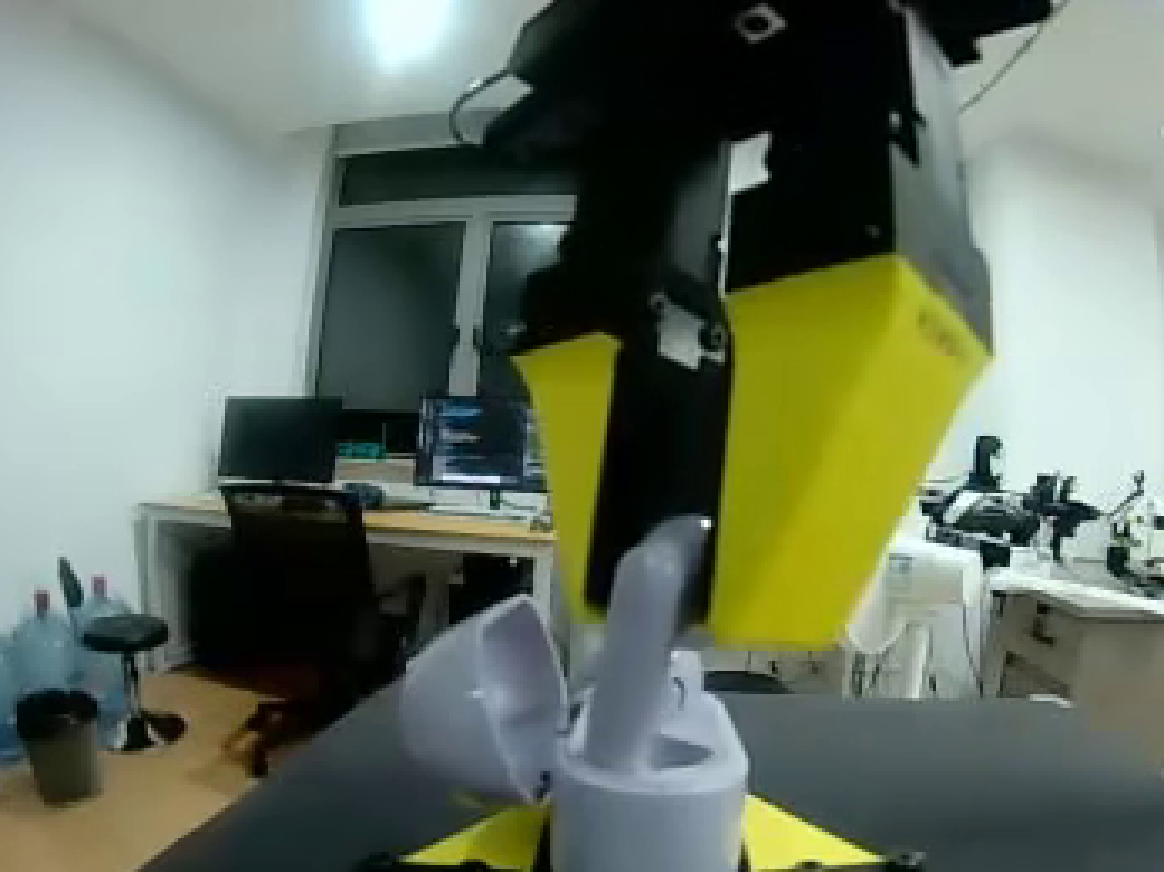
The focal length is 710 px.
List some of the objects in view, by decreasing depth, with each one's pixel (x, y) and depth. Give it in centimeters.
1. black computer monitor: [286, 441]; 254.4 cm
2. black computer monitor: [488, 444]; 250.7 cm
3. wooden desk: [162, 524]; 237.4 cm
4. black office chair: [313, 632]; 178.7 cm
5. blue water jug: [105, 679]; 176.3 cm
6. black round stool: [125, 635]; 170.5 cm
7. blue water jug: [45, 652]; 155.0 cm
8. black trash bin: [58, 729]; 132.2 cm

